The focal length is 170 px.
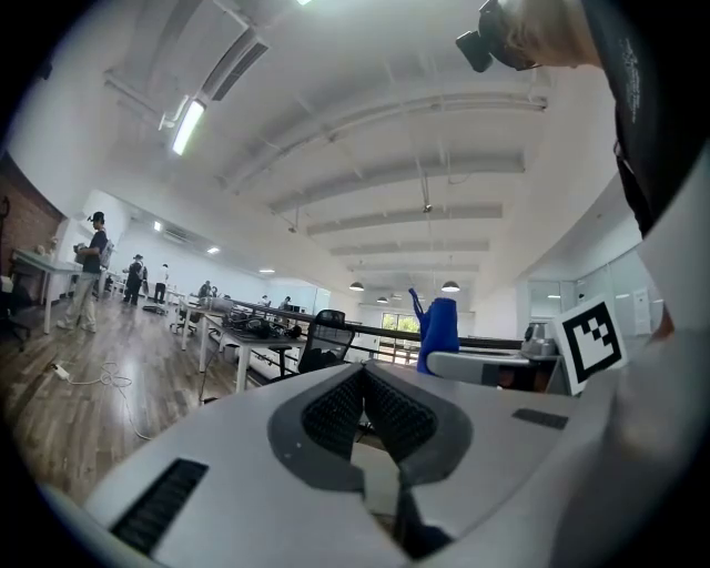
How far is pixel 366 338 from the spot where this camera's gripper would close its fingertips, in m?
8.358

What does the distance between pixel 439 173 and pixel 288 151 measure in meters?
2.421

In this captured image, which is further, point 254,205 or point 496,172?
point 254,205

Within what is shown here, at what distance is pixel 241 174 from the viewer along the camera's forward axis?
8.526 ft

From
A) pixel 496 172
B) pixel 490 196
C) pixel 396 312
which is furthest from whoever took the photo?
pixel 396 312

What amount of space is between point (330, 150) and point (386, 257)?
406.8 centimetres

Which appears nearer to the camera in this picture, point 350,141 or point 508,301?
point 350,141

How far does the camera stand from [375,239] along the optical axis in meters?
5.134

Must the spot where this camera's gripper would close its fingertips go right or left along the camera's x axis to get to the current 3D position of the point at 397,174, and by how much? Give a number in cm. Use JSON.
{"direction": "right", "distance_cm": 68.7}

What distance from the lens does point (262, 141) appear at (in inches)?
77.60

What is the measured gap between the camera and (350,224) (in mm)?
4508

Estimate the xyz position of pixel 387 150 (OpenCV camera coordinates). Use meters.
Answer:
(0.465, -2.070, 2.220)

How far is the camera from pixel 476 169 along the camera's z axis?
6.646 ft

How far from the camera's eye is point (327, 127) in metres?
1.740

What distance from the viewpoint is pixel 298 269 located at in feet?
17.181

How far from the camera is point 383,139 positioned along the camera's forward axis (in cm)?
202.9

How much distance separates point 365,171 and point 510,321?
14.185ft

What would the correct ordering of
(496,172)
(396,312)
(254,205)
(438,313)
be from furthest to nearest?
1. (396,312)
2. (254,205)
3. (496,172)
4. (438,313)

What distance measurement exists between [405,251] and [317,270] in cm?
302.1

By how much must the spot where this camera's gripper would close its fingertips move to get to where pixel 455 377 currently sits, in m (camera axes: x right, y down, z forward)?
(0.081, 0.035, 0.019)

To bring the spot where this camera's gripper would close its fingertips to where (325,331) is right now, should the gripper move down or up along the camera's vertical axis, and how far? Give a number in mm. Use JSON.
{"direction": "down", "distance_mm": 435}

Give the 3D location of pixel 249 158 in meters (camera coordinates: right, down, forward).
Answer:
(-1.920, -2.189, 2.250)

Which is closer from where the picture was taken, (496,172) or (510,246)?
(496,172)

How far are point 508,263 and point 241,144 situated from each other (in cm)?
553.4

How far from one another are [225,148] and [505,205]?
5450mm

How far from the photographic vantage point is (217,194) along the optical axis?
286.0 centimetres

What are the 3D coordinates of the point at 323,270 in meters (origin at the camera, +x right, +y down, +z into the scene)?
(-1.243, -0.426, 5.936)
